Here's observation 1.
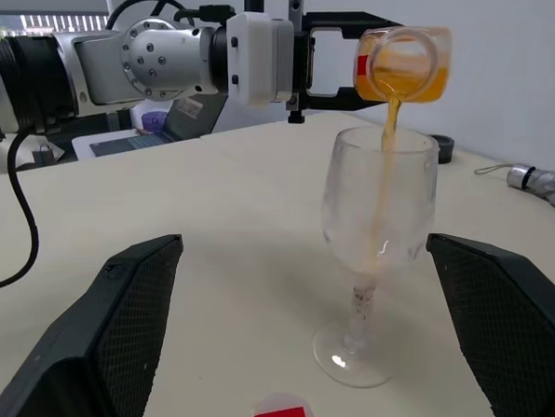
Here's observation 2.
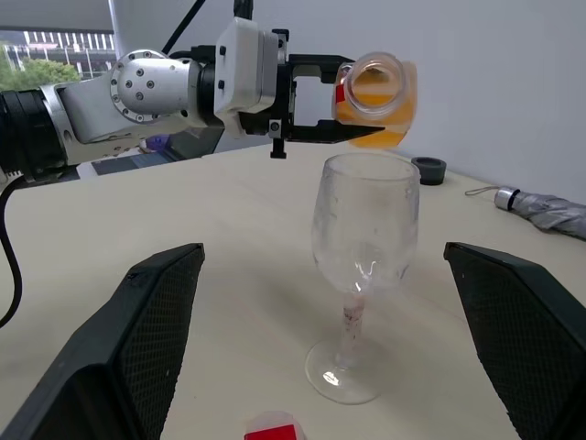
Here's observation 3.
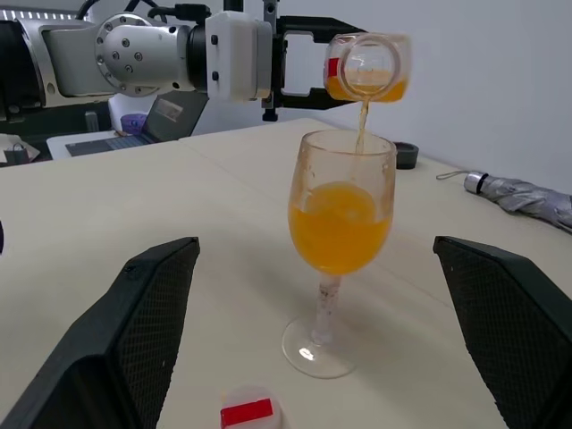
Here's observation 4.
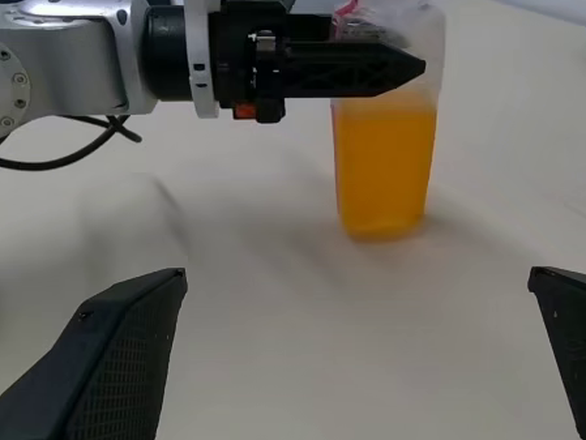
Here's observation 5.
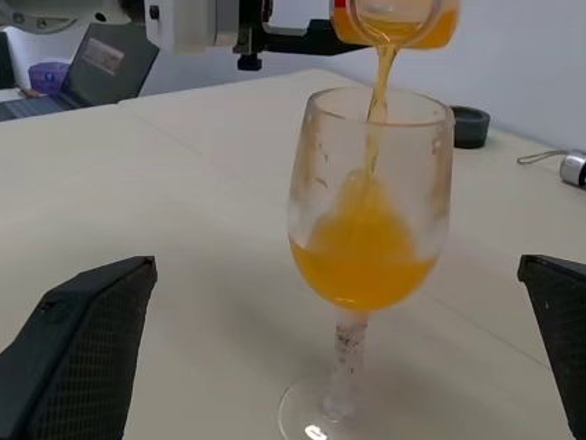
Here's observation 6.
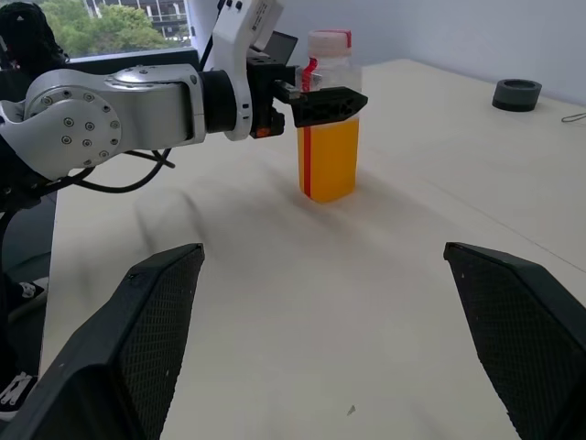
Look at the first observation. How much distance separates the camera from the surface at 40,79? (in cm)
24.1 cm
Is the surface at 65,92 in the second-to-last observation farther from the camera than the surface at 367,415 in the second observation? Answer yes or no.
yes
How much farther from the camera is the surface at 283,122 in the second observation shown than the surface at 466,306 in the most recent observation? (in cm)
17.7 cm
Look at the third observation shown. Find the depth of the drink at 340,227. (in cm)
21.8 cm
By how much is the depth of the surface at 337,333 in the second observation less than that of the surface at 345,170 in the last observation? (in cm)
5.1 cm
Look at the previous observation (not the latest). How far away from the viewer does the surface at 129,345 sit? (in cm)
8.7 cm
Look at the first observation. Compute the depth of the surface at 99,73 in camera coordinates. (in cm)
26.4 cm
